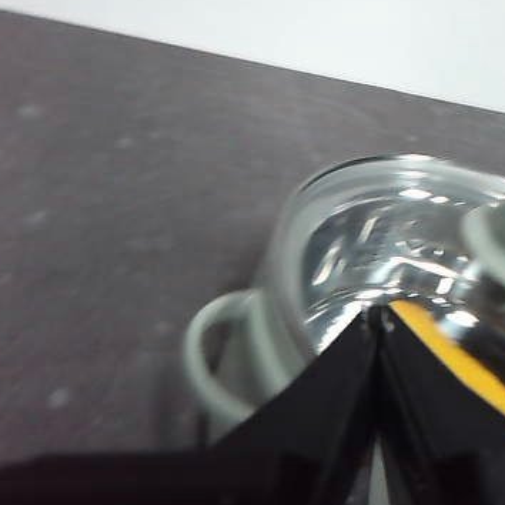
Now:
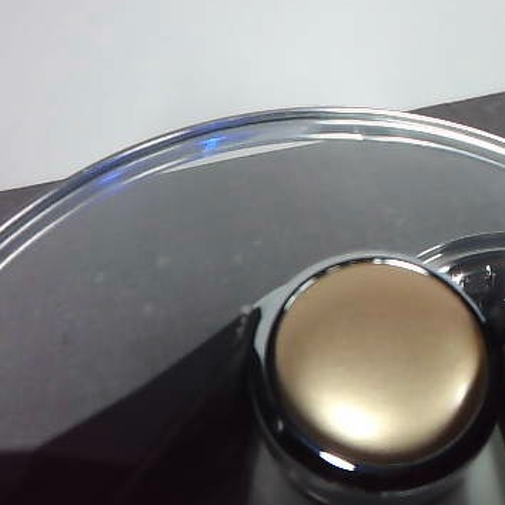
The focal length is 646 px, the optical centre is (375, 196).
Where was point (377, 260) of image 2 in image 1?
moved
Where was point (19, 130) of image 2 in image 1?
out of view
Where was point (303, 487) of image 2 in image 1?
moved
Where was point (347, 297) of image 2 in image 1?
moved
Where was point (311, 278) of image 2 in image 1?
moved
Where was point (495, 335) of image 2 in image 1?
on the gripper
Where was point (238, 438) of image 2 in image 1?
on the gripper
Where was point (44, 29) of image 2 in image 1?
out of view
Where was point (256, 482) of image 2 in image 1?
moved
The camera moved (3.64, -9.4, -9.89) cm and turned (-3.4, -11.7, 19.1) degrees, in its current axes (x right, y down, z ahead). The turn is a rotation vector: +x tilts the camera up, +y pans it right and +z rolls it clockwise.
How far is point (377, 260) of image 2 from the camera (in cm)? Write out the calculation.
Match in image 1: it moved, so can't triangulate
Depth ≈ 11.9 cm
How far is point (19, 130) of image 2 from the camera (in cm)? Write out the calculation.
Match in image 1: out of view, so can't triangulate
Depth ≈ 76.1 cm
